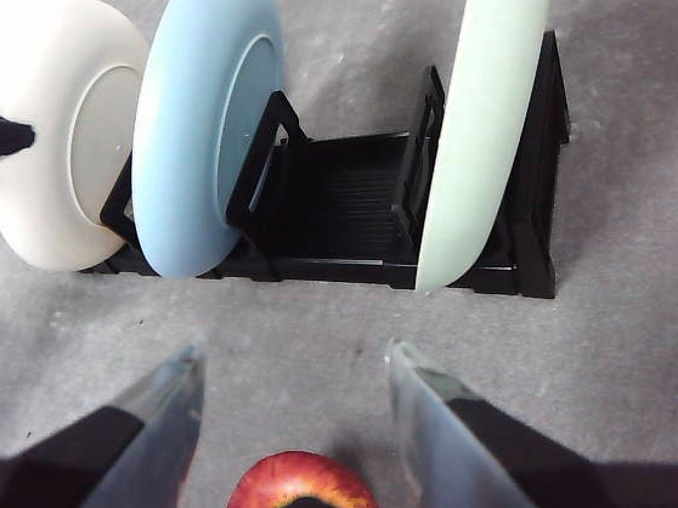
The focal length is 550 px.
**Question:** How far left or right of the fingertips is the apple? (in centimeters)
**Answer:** left: 0.2 centimeters

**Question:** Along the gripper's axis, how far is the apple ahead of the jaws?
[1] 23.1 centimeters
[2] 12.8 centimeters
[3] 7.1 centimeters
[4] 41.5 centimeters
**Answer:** [3]

